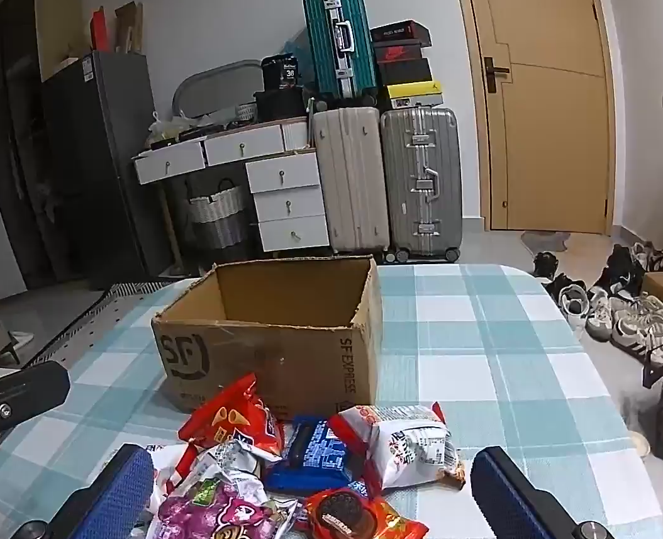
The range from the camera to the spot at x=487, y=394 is thirty-three centimetres.
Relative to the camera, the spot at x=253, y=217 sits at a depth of two hundred four centimetres.
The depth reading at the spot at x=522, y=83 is one hundred eighty-seven centimetres.
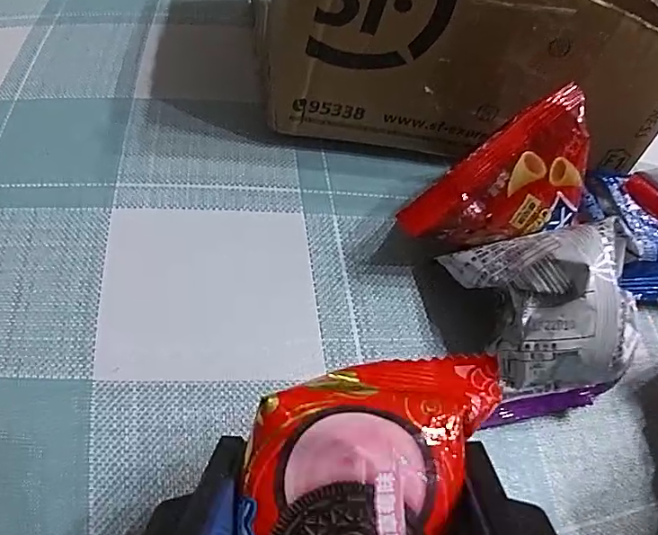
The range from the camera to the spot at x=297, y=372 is eighteen centimetres.
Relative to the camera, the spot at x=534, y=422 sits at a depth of nineteen centimetres.
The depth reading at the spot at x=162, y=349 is seventeen centimetres.
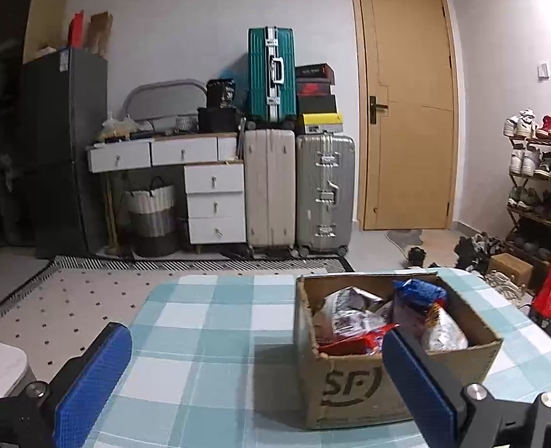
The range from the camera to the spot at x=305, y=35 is one hundred ninety-one centimetres.
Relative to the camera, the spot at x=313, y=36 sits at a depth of one hundred ninety-two centimetres.
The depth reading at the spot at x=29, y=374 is forty centimetres.
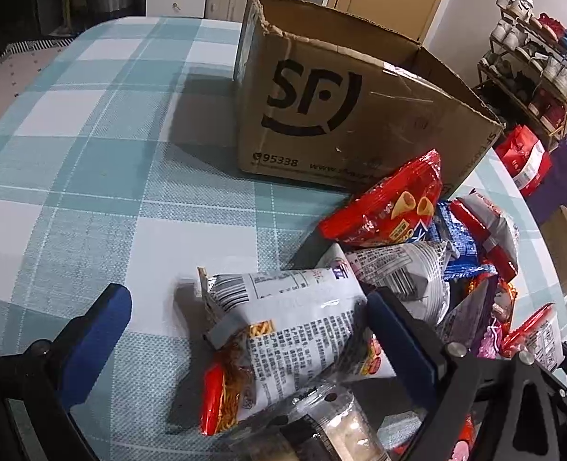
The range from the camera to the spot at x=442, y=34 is one hundred seventy-three centimetres.
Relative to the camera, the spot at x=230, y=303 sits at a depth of eleven centimetres.
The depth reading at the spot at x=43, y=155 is sixteen centimetres.
